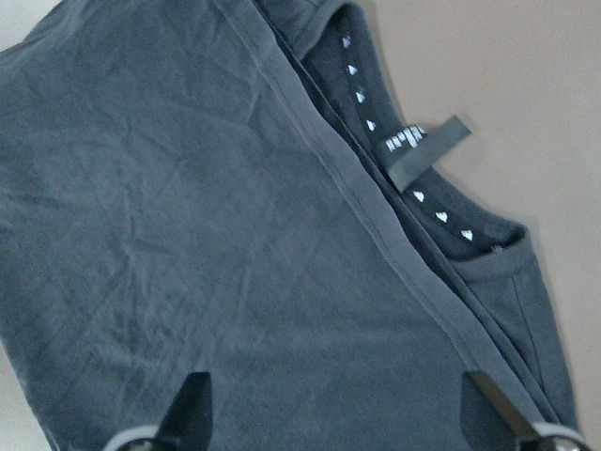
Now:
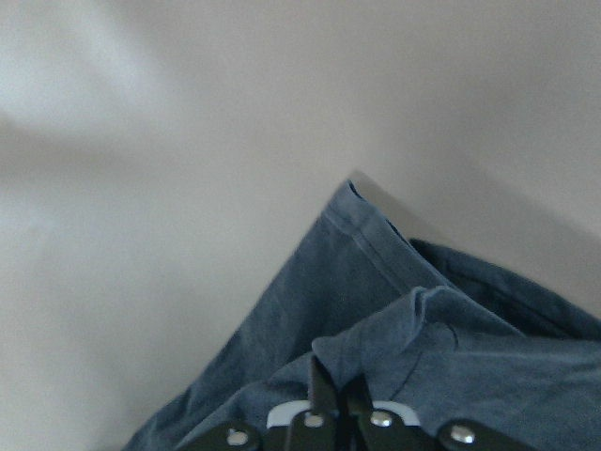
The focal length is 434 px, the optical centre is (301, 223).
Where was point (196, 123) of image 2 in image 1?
out of view
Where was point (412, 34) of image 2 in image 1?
out of view
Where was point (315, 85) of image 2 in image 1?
out of view
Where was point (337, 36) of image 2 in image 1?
out of view
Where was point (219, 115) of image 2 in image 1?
out of view
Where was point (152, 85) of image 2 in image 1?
out of view
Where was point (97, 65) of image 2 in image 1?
out of view
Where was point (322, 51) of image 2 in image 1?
out of view
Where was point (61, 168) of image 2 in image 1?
out of view
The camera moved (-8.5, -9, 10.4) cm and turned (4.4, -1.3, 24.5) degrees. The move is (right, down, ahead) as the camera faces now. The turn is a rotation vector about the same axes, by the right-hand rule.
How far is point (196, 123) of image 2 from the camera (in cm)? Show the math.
Match in image 1: out of view, so can't triangulate
Depth ~ 26.6 cm
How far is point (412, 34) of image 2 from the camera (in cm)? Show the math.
Match in image 1: out of view, so can't triangulate
Depth ~ 22.0 cm
